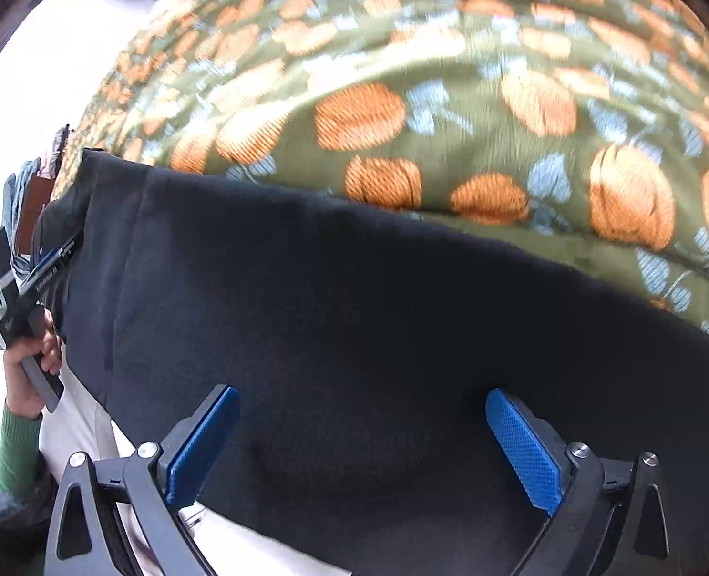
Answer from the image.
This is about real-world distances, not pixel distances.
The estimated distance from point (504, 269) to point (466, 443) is 7 centimeters.
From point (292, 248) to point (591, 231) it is 12 centimeters.
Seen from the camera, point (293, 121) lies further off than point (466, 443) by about 3 centimeters.
